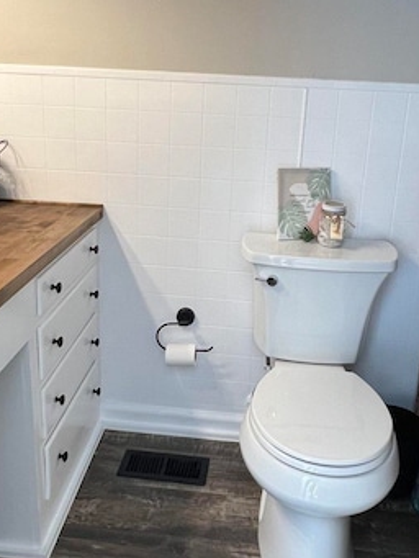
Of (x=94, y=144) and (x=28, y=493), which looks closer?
(x=28, y=493)

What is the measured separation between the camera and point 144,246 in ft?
5.96

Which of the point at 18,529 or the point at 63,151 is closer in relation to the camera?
the point at 18,529

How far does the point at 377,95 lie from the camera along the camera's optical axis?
158 centimetres

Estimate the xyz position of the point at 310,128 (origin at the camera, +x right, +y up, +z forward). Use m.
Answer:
(0.31, 0.47, 1.63)

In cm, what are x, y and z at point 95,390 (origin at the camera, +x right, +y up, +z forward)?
(-40, -37, 192)

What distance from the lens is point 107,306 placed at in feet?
6.26

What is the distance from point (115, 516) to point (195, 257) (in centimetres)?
81

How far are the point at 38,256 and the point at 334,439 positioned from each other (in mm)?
803

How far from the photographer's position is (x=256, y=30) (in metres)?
1.55

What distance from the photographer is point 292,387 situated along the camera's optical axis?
1.46 metres

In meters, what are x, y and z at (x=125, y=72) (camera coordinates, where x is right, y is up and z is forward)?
(-0.26, 0.64, 1.63)

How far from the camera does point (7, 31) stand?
1625 millimetres

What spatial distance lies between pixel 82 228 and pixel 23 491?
2.33 feet

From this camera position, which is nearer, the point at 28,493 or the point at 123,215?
the point at 28,493

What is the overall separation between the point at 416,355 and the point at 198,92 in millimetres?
1118

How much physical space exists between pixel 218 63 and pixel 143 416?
126 centimetres

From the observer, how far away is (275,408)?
136 centimetres

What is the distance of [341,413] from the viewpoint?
1.35 m

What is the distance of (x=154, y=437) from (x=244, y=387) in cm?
38

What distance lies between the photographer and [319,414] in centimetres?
135
